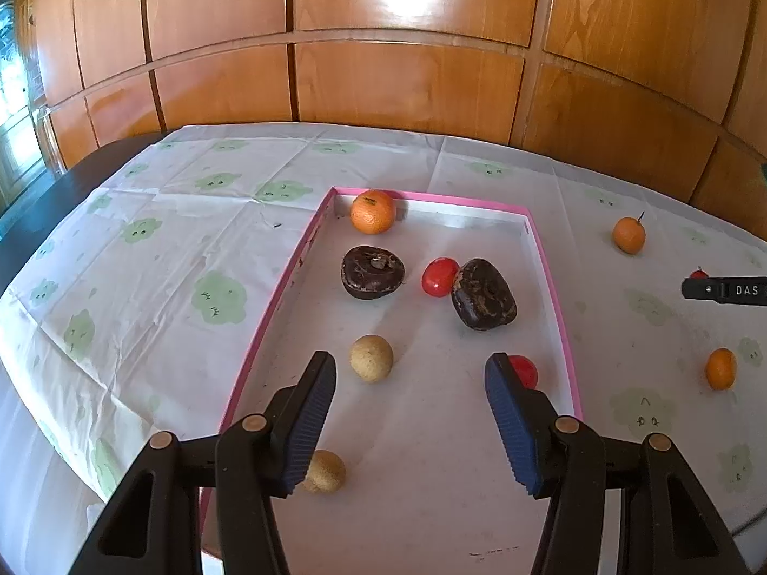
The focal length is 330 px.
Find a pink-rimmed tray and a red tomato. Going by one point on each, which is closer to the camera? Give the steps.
Pink-rimmed tray: at (431, 512), depth ≈ 14.0 cm
Red tomato: at (437, 280), depth ≈ 23.5 cm
Comparison: 14.0 < 23.5
Closer: pink-rimmed tray
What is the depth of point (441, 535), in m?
0.131
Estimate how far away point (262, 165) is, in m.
0.389
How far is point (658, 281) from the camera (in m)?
0.290
